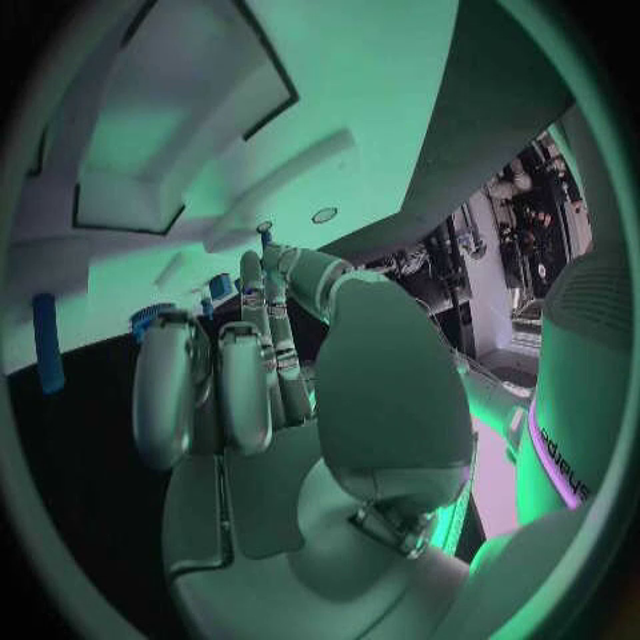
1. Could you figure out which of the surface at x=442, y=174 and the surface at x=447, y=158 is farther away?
surface at x=442, y=174
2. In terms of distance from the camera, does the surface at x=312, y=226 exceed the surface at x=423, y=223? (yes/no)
No
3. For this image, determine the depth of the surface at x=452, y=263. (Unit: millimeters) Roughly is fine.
510
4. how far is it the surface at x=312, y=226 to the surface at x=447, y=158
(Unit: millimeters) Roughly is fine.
137
